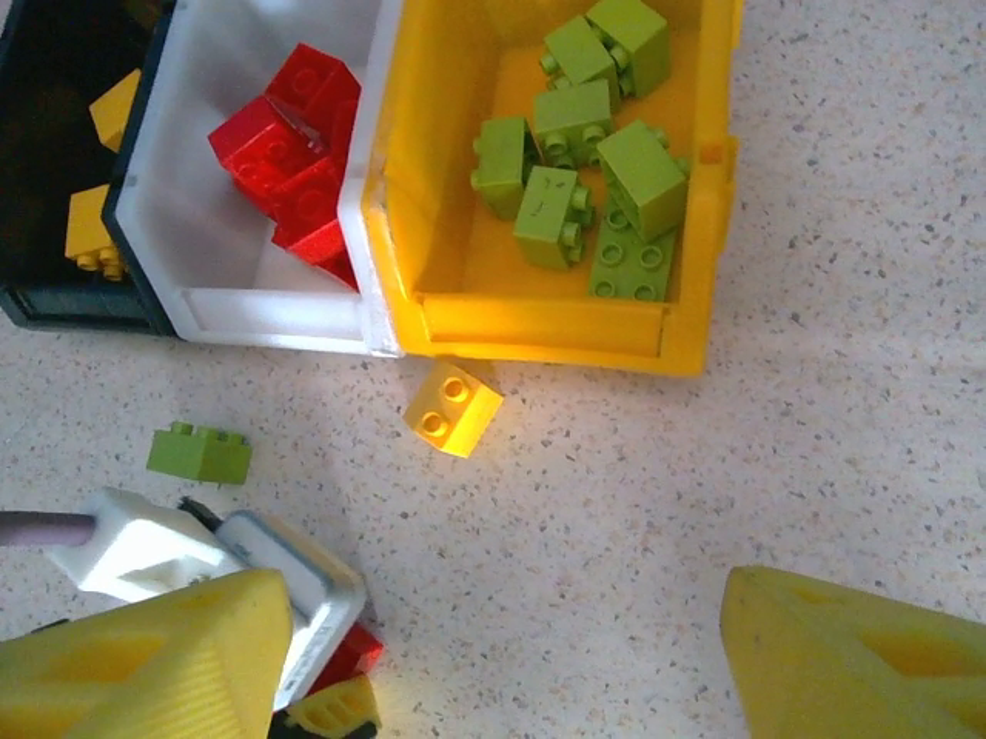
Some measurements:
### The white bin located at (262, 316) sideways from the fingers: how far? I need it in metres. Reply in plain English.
0.106 meters to the left to line up with the white bin located at (262, 316).

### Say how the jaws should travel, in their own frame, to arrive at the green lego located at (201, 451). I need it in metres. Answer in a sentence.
Shift 0.135 meters to the left, 0.078 meters down and 0.159 meters forward.

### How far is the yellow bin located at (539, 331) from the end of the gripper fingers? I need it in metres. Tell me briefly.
Approximately 0.143 meters.

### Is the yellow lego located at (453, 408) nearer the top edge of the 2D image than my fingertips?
Yes.

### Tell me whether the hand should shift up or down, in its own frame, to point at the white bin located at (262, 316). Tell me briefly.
The gripper should go down.

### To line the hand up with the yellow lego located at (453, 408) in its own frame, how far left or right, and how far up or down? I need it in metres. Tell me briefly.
Move 0.019 meters to the left and 0.045 meters down.

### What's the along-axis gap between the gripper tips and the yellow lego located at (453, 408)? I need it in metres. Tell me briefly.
0.141 meters or so.

